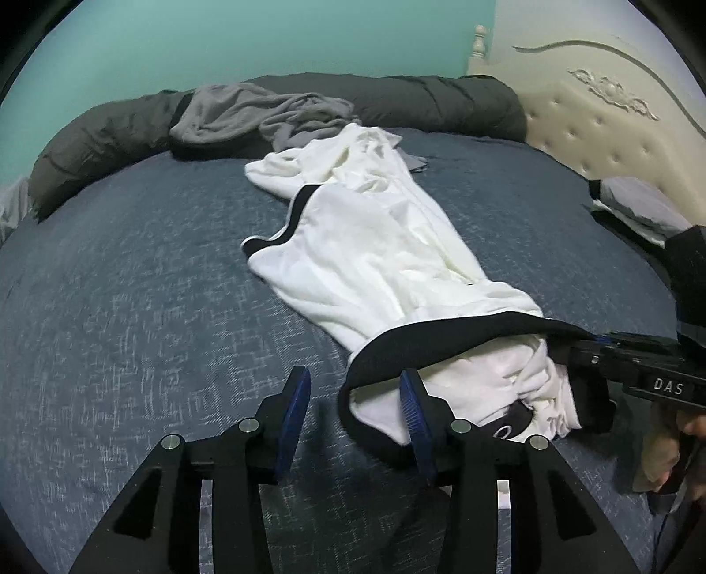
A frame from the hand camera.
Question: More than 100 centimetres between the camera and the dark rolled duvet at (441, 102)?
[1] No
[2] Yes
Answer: [1] No

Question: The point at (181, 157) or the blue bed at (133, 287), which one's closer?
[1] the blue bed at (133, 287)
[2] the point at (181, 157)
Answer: [1] the blue bed at (133, 287)

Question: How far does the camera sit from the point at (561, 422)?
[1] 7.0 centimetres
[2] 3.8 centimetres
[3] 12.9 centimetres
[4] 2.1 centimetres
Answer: [3] 12.9 centimetres

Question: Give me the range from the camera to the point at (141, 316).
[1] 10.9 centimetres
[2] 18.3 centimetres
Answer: [2] 18.3 centimetres

